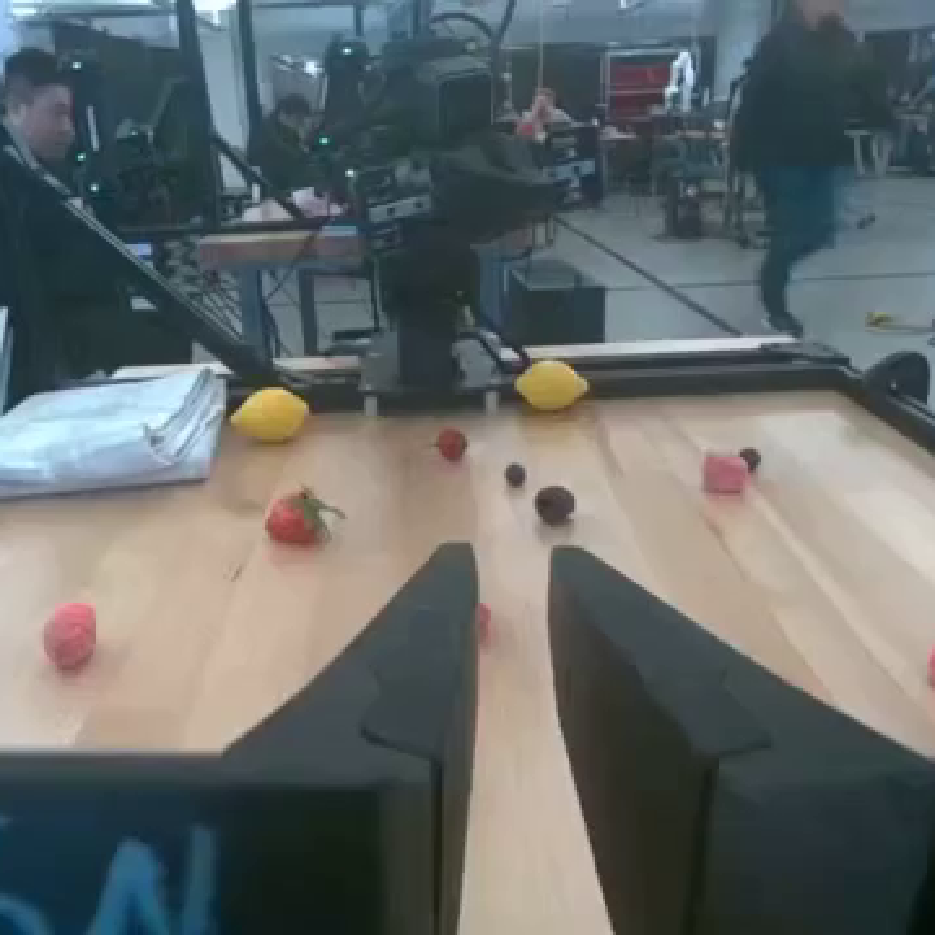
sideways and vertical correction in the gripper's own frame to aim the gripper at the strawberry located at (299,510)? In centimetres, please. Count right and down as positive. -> -8.9, 15.1
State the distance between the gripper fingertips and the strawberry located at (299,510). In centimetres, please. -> 41.6
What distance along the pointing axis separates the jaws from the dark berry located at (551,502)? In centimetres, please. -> 39.1
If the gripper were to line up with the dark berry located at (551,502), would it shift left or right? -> right
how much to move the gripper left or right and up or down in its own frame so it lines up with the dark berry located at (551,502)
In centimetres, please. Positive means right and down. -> 6.6, 15.2
